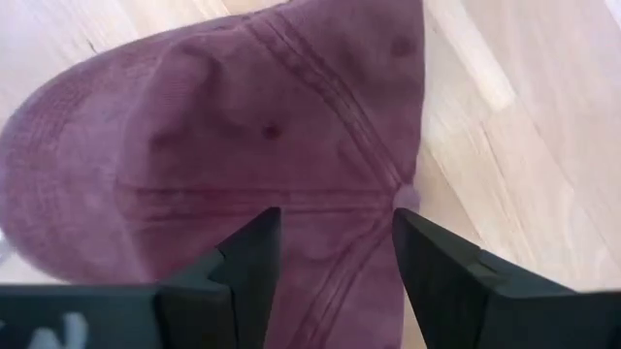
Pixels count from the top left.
To aim at the maroon hat seen at (245, 114), where should the TCP go, across and up or down? In centimetres, please. Count right and down as positive.

-4.0, -3.0

If the gripper moves 10 cm in the direction it points, is it still short of the maroon hat seen at (245, 114), or not?

no

